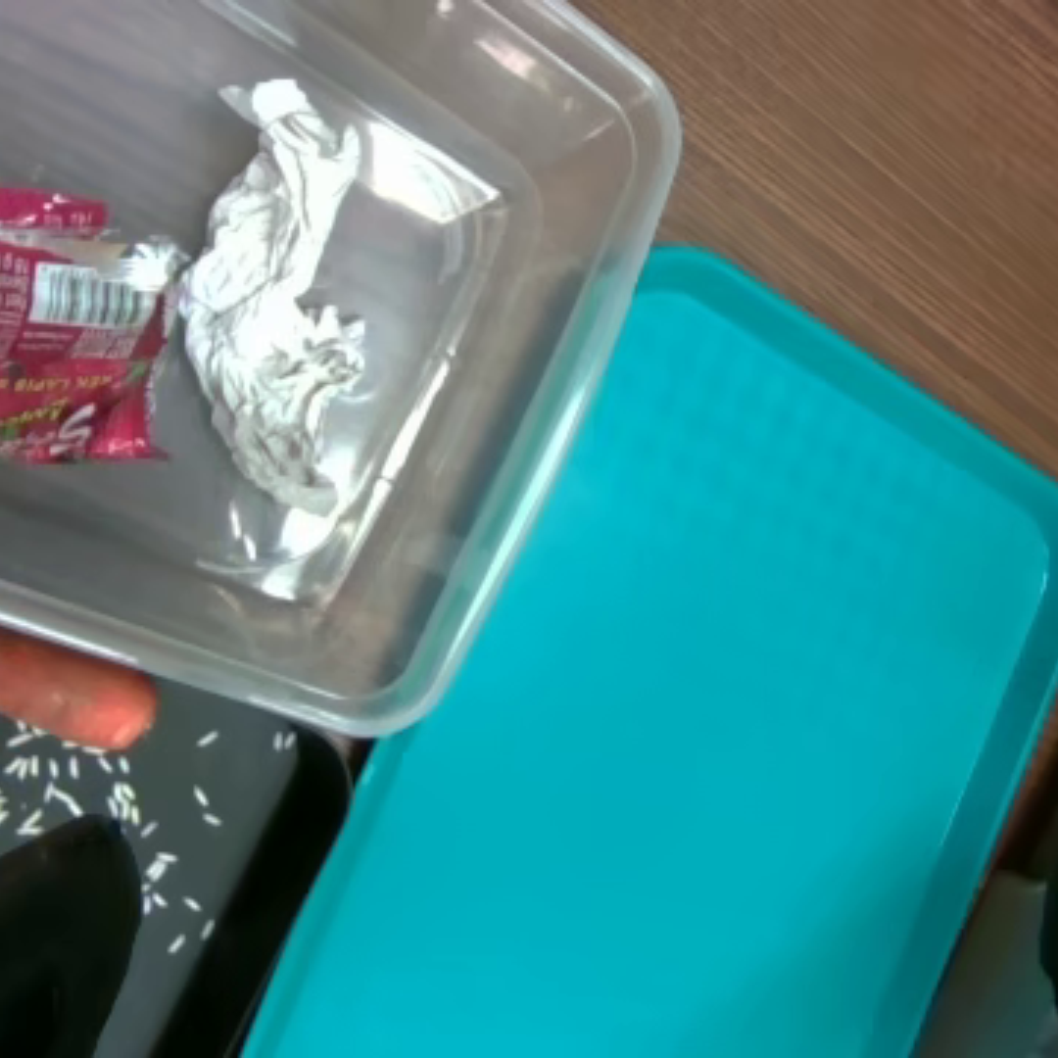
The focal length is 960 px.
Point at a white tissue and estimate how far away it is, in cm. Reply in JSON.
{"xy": [274, 351], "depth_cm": 28.3}
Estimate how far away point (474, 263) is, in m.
0.33
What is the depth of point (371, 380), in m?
0.32
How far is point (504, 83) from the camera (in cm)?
27.2
